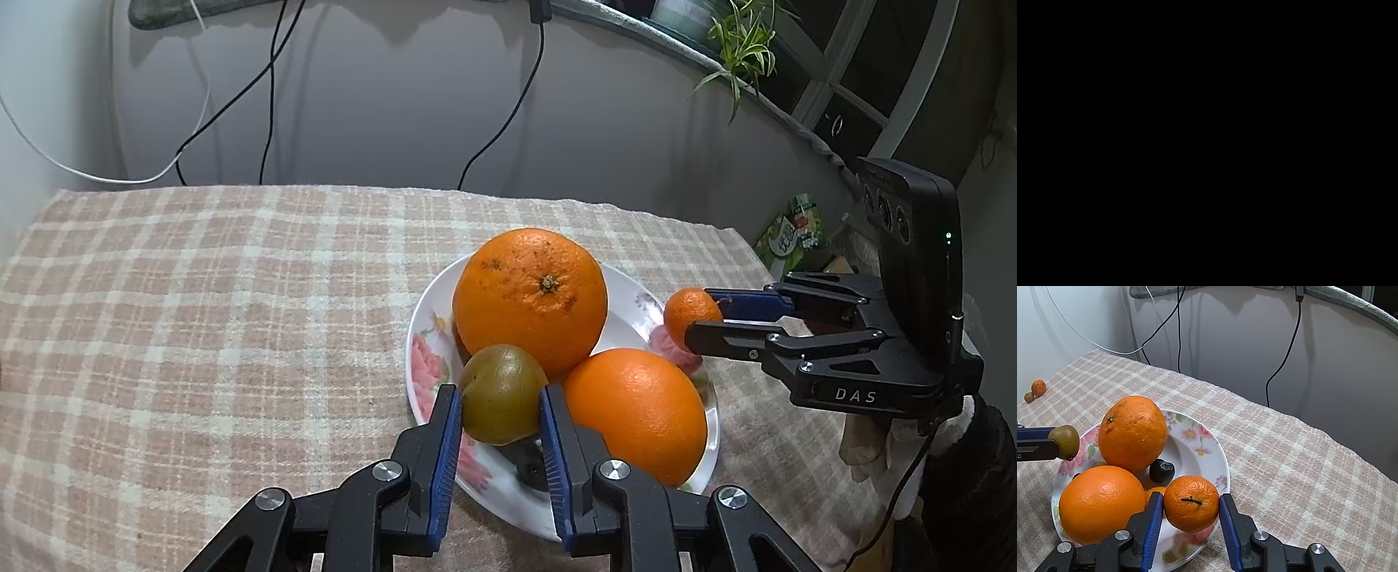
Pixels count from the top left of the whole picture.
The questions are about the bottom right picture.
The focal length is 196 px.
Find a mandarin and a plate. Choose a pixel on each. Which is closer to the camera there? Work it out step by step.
Mandarin: pixel (1191, 504), depth ≈ 11.0 cm
Plate: pixel (1218, 455), depth ≈ 17.9 cm
Comparison: 11.0 < 17.9
Closer: mandarin
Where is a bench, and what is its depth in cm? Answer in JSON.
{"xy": [1298, 471], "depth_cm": 19.7}
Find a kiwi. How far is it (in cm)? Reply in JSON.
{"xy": [1065, 442], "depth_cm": 15.2}
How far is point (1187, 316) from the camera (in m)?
0.40
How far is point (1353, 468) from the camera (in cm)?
18.8
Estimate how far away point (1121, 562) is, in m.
0.07
